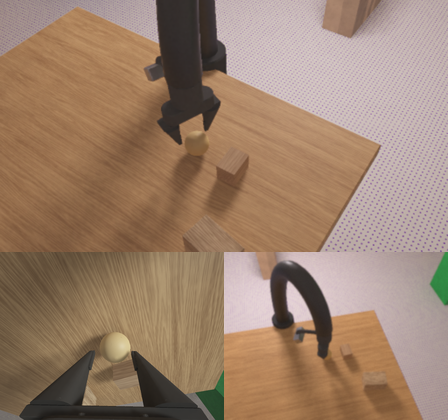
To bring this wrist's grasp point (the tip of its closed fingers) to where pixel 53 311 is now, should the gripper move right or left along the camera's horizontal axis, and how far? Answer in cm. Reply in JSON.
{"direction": "left", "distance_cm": 8.0}

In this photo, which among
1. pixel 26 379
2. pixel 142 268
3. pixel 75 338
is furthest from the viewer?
pixel 26 379

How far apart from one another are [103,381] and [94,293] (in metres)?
0.191

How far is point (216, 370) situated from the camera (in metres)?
0.189

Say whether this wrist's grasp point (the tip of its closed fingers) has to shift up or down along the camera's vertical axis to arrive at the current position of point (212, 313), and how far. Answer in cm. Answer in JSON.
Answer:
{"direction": "up", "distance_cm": 5.1}

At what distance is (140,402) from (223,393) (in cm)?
145.6

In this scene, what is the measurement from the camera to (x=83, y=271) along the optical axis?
0.094 meters

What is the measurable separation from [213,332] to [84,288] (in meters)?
0.202

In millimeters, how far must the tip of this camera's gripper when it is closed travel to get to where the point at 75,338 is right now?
70

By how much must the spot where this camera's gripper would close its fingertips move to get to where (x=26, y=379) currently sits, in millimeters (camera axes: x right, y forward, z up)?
(-203, 96, -83)

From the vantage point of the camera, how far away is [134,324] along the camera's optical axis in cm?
12.8

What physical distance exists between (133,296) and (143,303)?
16 mm

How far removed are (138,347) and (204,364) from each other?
149 mm

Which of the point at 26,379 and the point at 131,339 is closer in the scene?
the point at 131,339

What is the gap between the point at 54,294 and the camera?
106mm

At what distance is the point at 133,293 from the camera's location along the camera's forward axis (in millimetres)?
106

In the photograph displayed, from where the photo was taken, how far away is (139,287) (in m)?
0.103

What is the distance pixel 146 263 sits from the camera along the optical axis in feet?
0.297

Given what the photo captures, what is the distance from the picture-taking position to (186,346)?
0.497ft

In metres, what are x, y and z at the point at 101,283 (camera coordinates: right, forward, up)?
(-0.012, 0.100, 0.060)

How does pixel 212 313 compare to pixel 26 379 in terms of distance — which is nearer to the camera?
pixel 212 313

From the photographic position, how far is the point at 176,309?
0.382 ft

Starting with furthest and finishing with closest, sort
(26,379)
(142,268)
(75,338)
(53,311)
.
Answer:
(26,379), (75,338), (53,311), (142,268)

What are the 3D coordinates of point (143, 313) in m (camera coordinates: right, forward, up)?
(0.044, 0.120, 0.030)

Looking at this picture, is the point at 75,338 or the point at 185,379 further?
the point at 185,379

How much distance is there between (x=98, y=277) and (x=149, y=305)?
70mm

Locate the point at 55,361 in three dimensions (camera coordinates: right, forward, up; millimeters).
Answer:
(-109, 170, -49)
